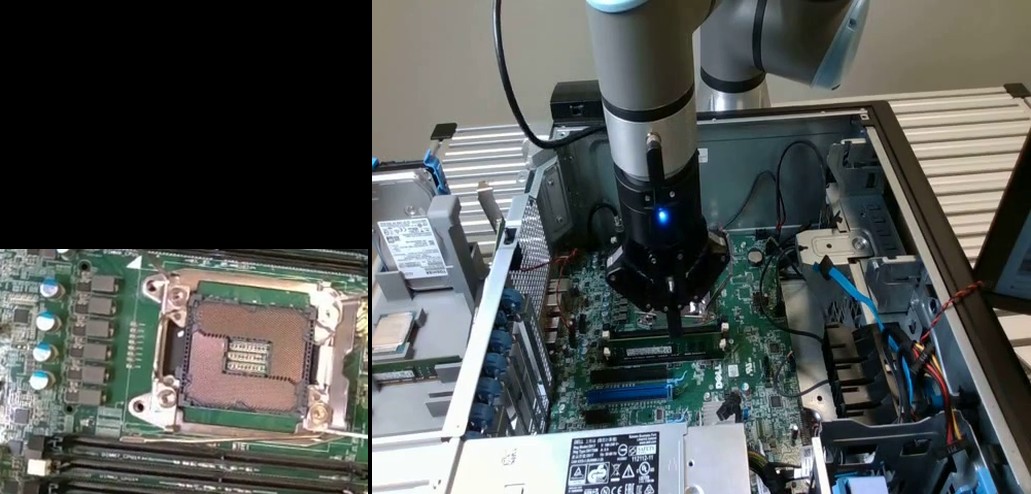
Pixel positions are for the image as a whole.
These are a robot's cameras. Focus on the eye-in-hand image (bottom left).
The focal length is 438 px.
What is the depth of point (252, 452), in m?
0.205
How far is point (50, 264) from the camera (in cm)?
20.4
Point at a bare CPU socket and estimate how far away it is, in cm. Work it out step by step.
Pixel: (240, 359)
Edge pixels: (185, 351), (310, 362)
Size in the image = sqrt((310 - 185)^2 + (362 - 351)^2) = 125 px
Real size: about 5.8 cm
Depth = focal length * real size / size in the image = 438 * 5.8 / 125 = 20.3 cm
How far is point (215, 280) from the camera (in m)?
0.205
